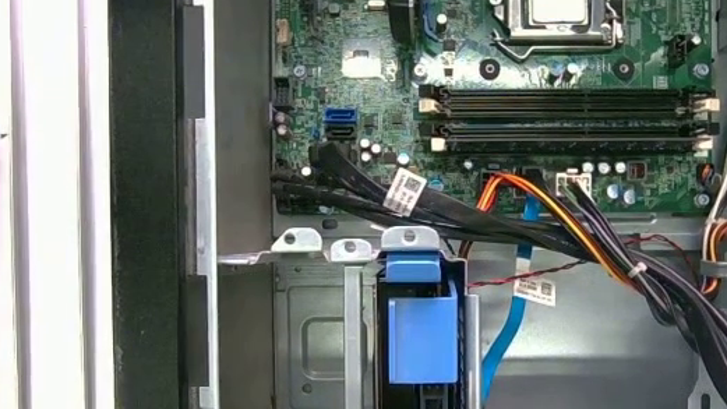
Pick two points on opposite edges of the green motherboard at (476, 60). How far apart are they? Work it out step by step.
Actual size: about 24.5 cm
Endpoints: (274, 60), (710, 60)
Size in the image = 710 - 274 = 436 px
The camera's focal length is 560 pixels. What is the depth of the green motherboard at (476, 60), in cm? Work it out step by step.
Depth = focal length * actual size / size in the image = 560 * 24.5 / 436 = 31.5 cm
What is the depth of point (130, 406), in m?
0.151
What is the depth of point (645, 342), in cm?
32.9
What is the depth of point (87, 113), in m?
0.328
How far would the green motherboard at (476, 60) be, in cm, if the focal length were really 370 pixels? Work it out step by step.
Depth = focal length * actual size / size in the image = 370 * 24.5 / 436 = 20.8 cm
